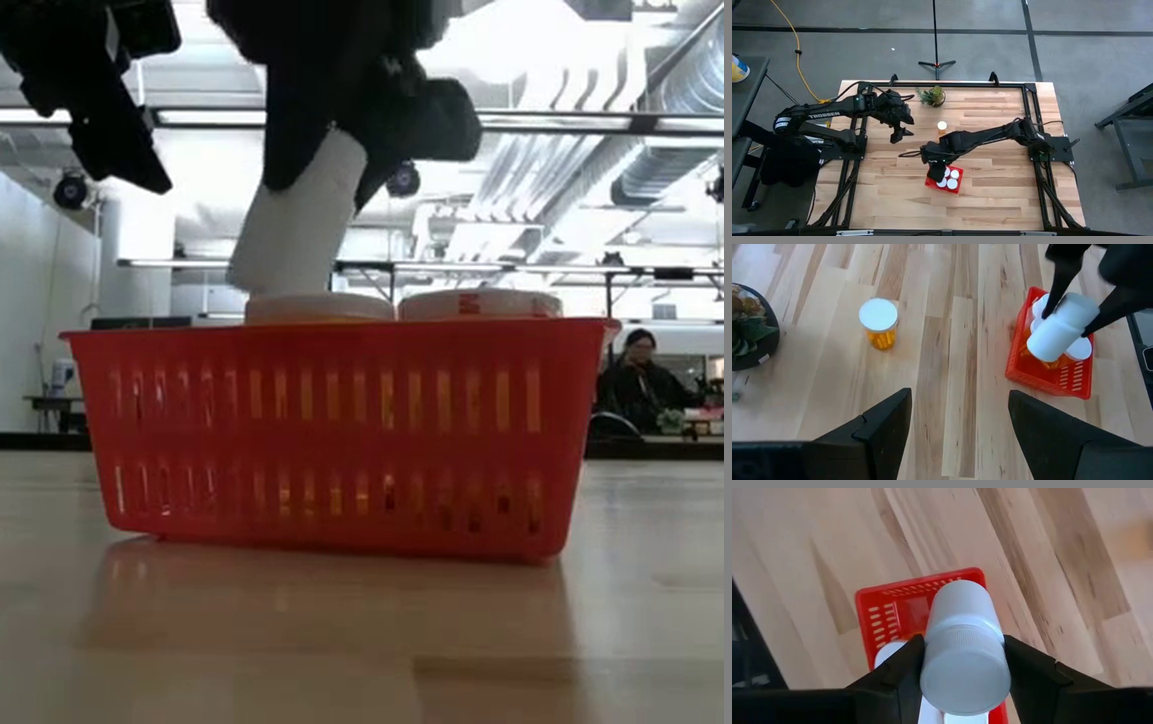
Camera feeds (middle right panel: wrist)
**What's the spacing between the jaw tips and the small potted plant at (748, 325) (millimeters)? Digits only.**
238

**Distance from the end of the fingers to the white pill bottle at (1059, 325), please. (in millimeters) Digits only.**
159

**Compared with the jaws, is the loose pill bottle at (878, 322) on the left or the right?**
left

